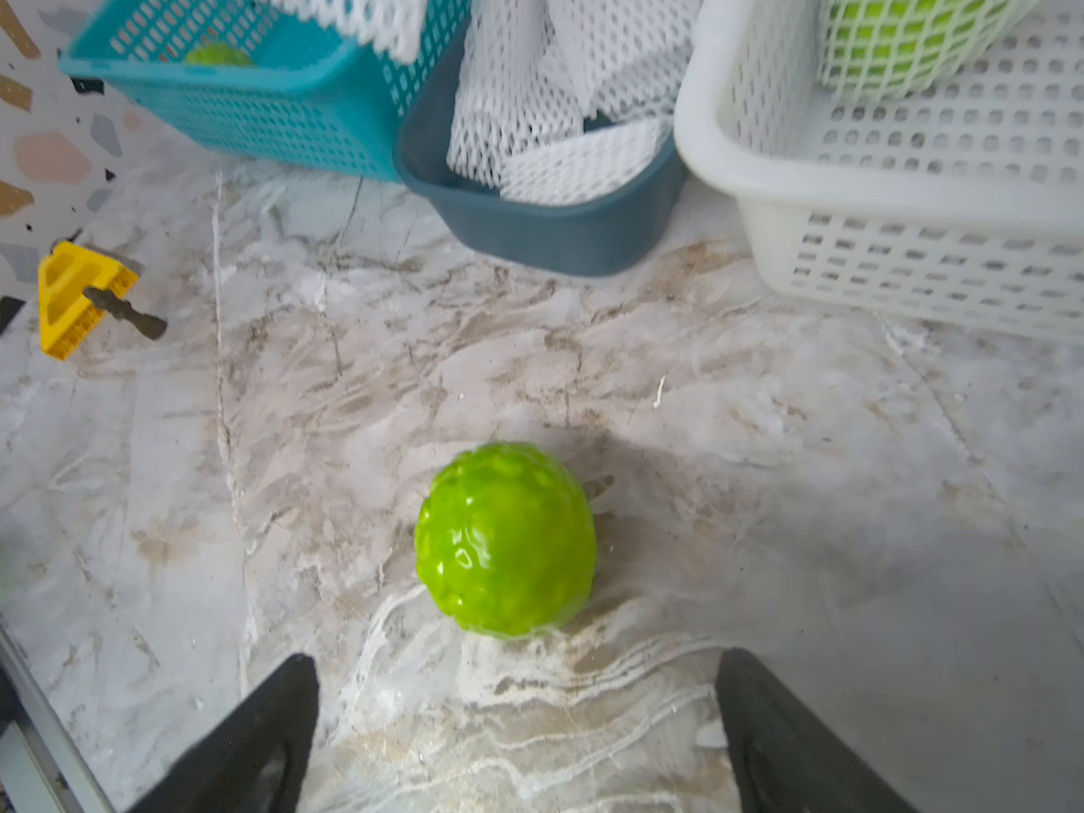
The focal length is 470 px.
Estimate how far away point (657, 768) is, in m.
0.183
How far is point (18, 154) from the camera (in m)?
0.499
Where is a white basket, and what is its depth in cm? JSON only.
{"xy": [997, 202], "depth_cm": 11.8}
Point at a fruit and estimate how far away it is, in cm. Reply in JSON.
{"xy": [507, 549], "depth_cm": 16.6}
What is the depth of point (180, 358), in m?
0.367
